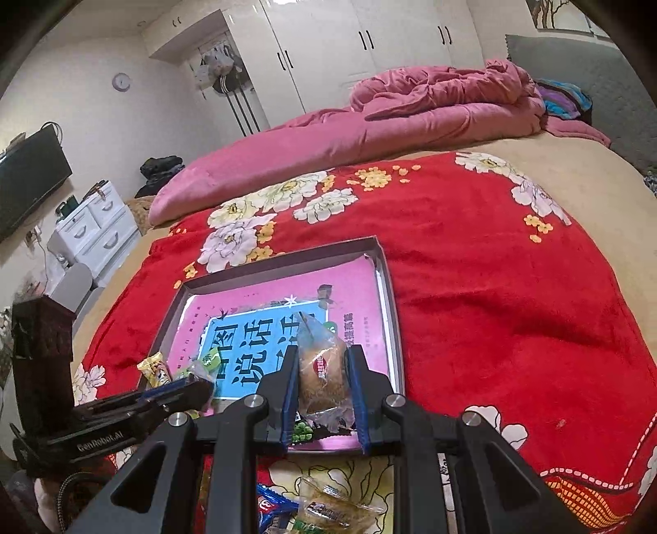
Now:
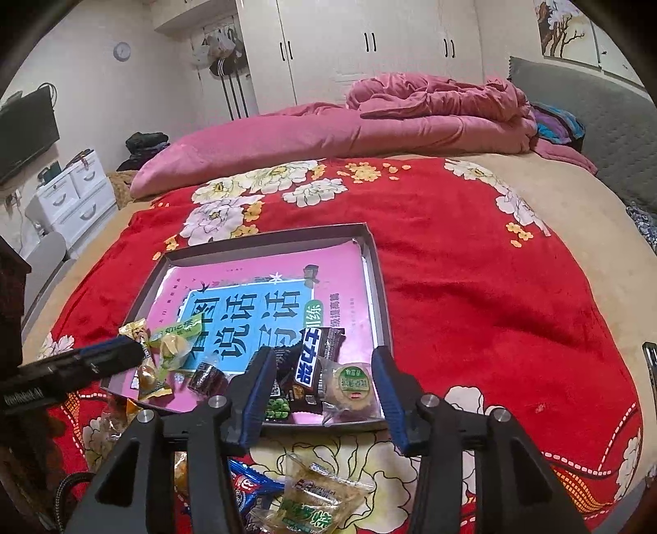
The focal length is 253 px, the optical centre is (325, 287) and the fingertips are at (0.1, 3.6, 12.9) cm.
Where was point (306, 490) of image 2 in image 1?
[317, 512]
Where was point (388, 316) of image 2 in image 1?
[399, 334]
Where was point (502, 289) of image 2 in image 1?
[521, 292]
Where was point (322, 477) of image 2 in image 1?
[334, 499]
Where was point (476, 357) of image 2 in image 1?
[494, 371]
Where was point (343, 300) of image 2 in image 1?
[356, 320]
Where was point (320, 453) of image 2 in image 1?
[335, 476]
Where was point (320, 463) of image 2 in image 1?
[333, 486]
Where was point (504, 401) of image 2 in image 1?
[523, 419]
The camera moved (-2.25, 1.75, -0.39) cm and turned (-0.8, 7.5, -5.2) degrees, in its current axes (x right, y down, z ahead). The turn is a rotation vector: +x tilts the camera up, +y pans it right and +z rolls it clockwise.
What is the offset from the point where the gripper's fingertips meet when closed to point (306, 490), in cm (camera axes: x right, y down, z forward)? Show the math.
In image 1: (317, 512)
Lens distortion: too large to triangulate
Depth by eye: about 12.3 cm
Right of the camera: about -1.2 cm
Down from the camera: about 13.0 cm
From the fingertips = (right, down, depth) - fingertips = (-1.2, 13.0, 12.3) - (0.1, 3.6, 12.9) = (-1.3, 9.4, -0.6) cm
Would closing now pinch that exact spot? no
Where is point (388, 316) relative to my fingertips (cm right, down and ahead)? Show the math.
In image 1: (399, 334)
Lens distortion: small
Corrected for the turn = (399, 334) rotated by (0.8, -7.5, 5.2) degrees = (360, 334)
Parallax in x = 360 - 388 = -28 px
Pixels from centre = 360 - 325 = 35 px
Depth = (focal length * move right - pixels from centre * move ahead) / parallax = (253 * (-2.25) - 35 * (-0.39)) / (-28) = (-569.25 - (-13.65)) / (-28) = -555.6 / (-28) = 19.8 cm
Right of the camera = (x - centre x) * depth / focal length = (388 - 325) * 19.8 / 253 = 4.9 cm
Down from the camera = (y - centre y) * depth / focal length = (316 - 287) * 19.8 / 253 = 2.3 cm
From the fingertips = (right, down, depth) - fingertips = (4.9, 2.3, 19.8) - (0.1, 3.6, 12.9) = (4.8, -1.3, 6.9) cm
Would closing now pinch that exact spot? no
